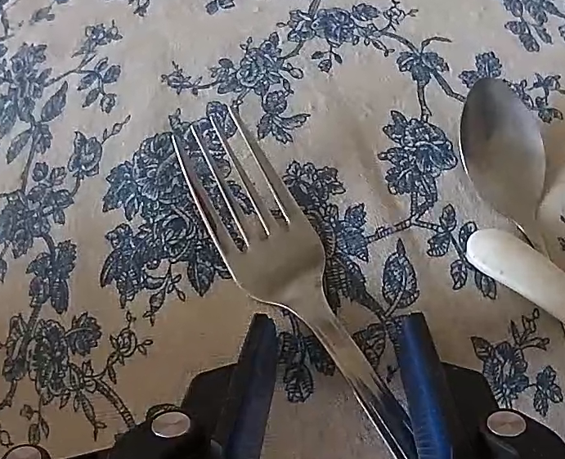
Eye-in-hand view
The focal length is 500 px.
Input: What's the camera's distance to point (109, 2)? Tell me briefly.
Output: I'd say 214 mm.
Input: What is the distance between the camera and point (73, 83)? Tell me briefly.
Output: 190 mm.
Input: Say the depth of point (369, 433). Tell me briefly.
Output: About 118 mm from the camera.
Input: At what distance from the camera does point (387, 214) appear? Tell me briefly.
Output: Roughly 147 mm.
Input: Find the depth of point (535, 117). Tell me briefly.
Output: Close to 158 mm.
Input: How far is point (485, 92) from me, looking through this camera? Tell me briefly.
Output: Roughly 143 mm from the viewpoint.
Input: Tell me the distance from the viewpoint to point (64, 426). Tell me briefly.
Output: Around 126 mm.
